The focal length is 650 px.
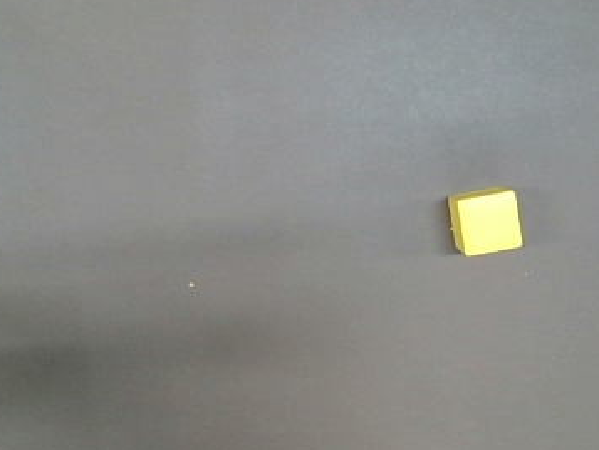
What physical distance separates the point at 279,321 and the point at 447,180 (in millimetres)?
204

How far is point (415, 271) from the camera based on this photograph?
60.1 centimetres

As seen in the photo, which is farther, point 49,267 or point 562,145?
point 49,267

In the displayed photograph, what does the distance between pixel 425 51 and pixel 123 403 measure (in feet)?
1.431

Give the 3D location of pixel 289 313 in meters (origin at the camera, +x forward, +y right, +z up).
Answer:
(0.612, -0.009, -0.083)

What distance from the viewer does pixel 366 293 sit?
23.85 inches

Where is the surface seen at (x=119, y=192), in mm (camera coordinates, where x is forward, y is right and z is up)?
(606, -164, 30)

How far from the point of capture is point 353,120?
58.8cm

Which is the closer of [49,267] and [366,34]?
[366,34]

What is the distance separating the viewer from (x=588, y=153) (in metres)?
0.580

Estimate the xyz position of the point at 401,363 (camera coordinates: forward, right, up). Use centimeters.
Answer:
(61.3, 9.8, -13.2)

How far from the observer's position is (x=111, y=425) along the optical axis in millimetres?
635

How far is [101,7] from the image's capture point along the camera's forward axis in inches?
23.05

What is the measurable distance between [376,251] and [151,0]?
30.0 centimetres

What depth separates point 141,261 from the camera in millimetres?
612

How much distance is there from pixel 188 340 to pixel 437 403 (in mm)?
246

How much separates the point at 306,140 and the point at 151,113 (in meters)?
0.141

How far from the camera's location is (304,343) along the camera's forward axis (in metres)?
0.615

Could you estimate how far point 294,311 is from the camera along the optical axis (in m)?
0.611

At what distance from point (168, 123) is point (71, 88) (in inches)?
3.64
